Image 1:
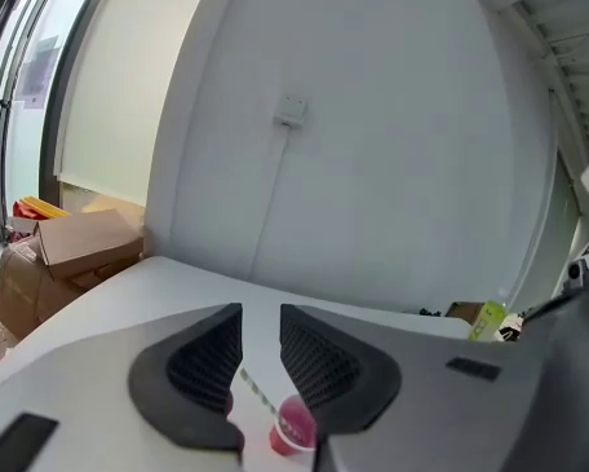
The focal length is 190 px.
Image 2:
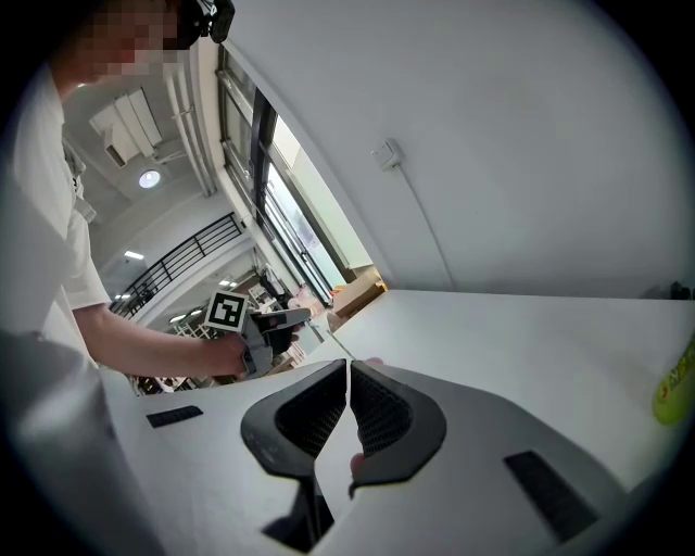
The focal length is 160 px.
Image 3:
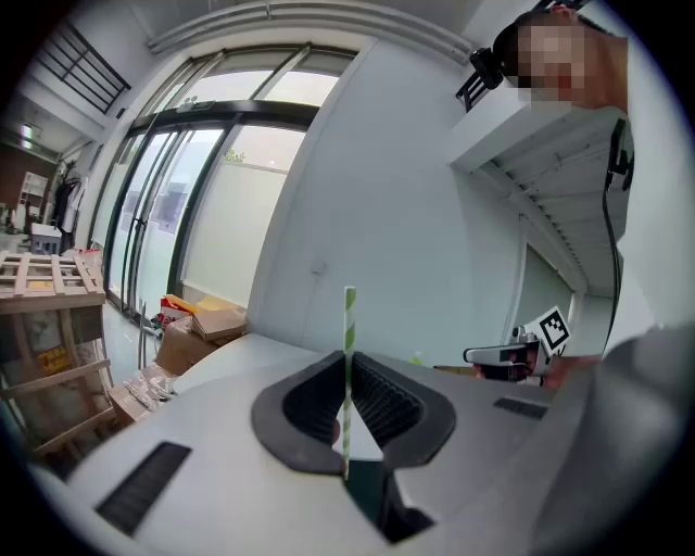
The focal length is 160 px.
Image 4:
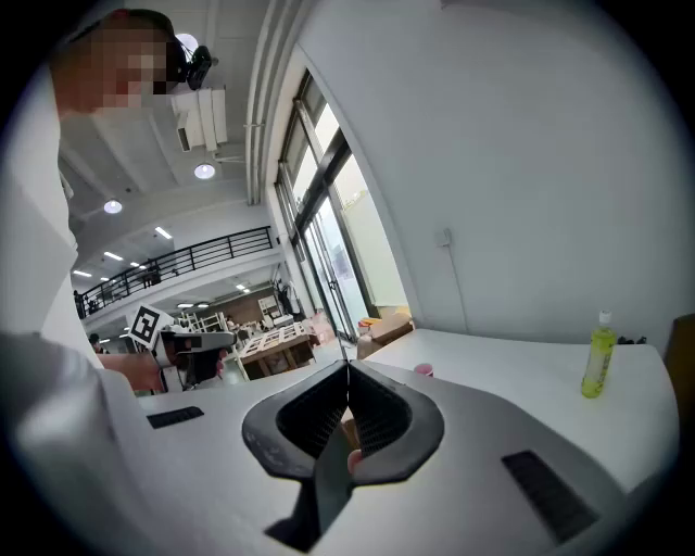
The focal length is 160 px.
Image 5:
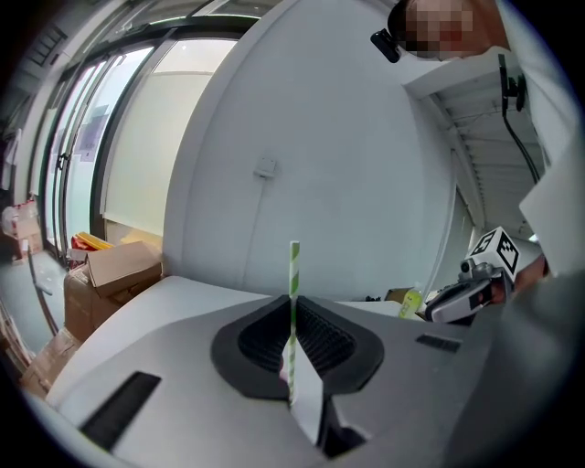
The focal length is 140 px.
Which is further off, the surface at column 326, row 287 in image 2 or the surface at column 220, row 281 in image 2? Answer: surface at column 220, row 281 in image 2
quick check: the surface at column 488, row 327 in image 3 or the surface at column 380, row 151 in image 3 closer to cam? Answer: surface at column 380, row 151 in image 3
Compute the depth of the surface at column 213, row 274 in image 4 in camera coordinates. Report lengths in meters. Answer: 4.096
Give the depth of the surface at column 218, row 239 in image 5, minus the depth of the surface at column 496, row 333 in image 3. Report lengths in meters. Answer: -0.692
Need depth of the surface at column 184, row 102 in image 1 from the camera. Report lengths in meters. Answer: 0.404
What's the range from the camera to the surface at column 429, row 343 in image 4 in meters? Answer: 0.758
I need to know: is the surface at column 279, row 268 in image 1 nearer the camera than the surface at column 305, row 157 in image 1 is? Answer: No
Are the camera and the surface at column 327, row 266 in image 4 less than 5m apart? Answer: Yes
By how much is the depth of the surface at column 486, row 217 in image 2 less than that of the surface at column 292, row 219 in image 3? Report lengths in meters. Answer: 0.585
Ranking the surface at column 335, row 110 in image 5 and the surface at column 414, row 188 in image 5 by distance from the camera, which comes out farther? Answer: surface at column 414, row 188 in image 5
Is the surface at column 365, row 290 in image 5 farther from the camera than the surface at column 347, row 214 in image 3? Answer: No
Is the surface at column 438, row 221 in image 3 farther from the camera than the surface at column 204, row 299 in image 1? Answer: Yes
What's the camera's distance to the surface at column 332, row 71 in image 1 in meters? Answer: 0.464
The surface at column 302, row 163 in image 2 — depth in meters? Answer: 1.288
